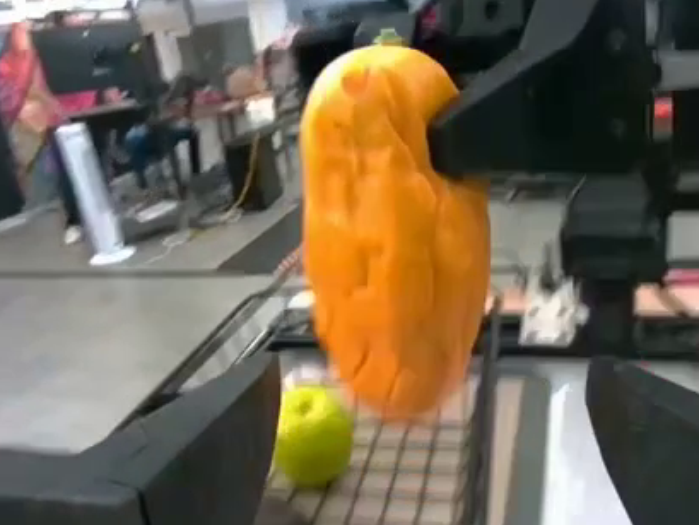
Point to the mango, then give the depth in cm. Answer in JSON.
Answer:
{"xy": [390, 243], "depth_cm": 13.3}

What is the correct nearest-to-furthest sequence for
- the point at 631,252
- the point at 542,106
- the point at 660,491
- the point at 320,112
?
the point at 660,491 < the point at 320,112 < the point at 542,106 < the point at 631,252

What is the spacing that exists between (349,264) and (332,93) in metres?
0.041

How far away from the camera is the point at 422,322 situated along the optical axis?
0.457 ft

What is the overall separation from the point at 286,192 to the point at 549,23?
4.247 meters

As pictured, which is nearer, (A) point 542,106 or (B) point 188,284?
(A) point 542,106

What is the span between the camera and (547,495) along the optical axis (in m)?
0.383

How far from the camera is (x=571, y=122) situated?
0.168 m

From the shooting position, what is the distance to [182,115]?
404.1 centimetres

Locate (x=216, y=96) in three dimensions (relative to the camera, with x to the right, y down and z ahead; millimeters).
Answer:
(-952, -1191, 4089)

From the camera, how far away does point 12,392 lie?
2310 mm

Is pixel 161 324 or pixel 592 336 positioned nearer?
pixel 592 336

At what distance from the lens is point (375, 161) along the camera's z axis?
131mm

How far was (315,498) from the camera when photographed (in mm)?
419

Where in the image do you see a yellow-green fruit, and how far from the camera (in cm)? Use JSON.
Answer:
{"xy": [315, 438], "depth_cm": 41.1}

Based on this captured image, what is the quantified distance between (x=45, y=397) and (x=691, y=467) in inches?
99.82

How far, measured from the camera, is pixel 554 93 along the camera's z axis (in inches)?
6.37

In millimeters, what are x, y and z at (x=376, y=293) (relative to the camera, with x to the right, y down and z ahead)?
(7, 8, 138)

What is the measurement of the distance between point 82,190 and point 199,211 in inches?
30.39
